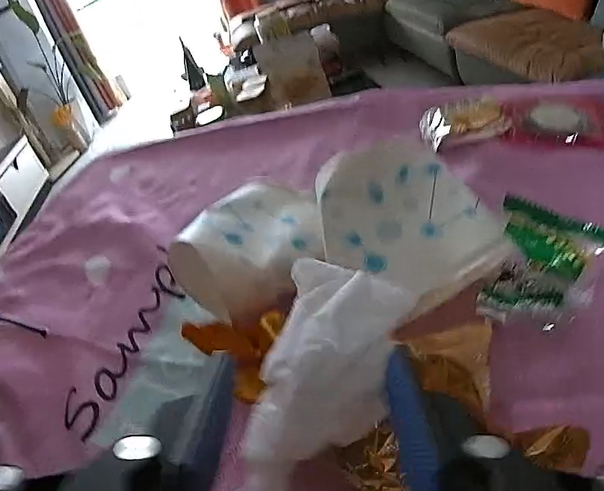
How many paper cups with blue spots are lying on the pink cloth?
There are two spotted paper cups on the cloth.
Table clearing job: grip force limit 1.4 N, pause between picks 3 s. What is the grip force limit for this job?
The grip force limit is 1.4 N.
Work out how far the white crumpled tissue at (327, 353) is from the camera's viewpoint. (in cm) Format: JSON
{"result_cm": 12}
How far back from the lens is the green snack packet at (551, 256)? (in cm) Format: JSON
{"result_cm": 17}
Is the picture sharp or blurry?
It is somewhat blurry, especially around the gripper fingers close to the camera.
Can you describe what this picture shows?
A gripper is over a table with a pink cloth, where spotted paper cups, a white tissue, orange peel and snack wrappers are lying, with a living room behind.
